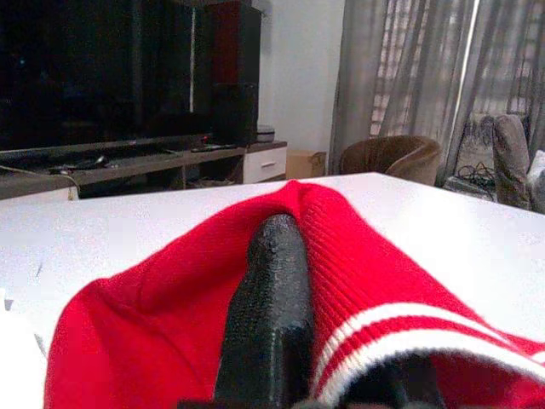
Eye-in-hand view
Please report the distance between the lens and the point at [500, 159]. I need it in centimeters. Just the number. 100.3
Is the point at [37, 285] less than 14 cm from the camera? No
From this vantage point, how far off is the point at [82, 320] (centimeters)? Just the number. 12.0
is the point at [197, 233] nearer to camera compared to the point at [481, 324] No
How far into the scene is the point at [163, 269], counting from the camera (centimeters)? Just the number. 10.7
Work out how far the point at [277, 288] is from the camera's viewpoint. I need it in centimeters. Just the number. 6.2
